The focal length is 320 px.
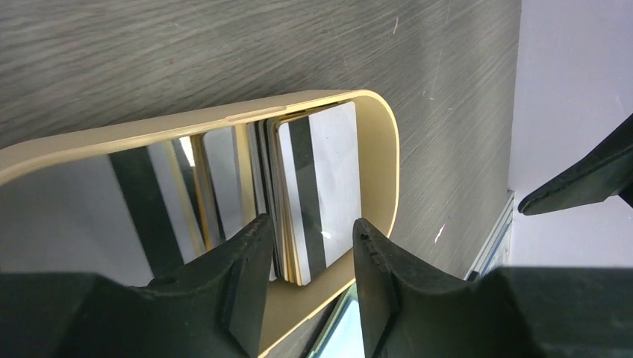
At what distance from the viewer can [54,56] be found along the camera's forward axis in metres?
0.101

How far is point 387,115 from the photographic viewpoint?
16.9cm

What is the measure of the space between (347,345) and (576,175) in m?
0.196

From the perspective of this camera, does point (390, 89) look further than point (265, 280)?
Yes

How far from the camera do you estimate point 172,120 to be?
0.374 ft

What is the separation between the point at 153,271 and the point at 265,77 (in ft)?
0.336

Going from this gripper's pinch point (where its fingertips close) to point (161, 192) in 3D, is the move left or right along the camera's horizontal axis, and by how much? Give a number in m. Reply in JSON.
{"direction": "left", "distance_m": 0.056}

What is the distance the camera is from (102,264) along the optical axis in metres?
0.112

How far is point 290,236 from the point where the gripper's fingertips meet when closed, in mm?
15

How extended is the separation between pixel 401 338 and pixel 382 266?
0.022 meters

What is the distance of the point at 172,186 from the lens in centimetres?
12.3

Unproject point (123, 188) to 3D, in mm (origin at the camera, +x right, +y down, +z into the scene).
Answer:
(-67, 2, 111)

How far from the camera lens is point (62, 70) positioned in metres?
0.104

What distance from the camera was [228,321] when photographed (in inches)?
2.69

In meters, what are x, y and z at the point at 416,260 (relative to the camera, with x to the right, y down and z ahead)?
(0.028, 0.022, 0.090)

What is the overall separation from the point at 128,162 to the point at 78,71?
0.112ft

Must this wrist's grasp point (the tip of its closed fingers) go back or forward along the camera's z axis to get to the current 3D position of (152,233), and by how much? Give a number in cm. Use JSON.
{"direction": "back", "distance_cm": 2.8}

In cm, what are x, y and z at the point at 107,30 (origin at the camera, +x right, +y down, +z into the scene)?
(-7.2, -5.2, 11.0)

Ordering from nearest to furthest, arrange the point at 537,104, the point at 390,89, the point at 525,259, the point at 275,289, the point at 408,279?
the point at 408,279, the point at 275,289, the point at 390,89, the point at 537,104, the point at 525,259

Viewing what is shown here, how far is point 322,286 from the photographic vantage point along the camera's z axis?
0.562ft

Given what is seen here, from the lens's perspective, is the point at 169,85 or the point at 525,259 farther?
the point at 525,259

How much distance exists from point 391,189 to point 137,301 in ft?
0.544

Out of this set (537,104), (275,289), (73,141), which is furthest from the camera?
(537,104)

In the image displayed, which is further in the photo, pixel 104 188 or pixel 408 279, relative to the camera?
pixel 104 188

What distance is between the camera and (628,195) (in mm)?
200

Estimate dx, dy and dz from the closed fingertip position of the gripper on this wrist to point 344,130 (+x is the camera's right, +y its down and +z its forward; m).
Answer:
(0.017, -0.043, 0.016)

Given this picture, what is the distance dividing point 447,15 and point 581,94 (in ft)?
1.068
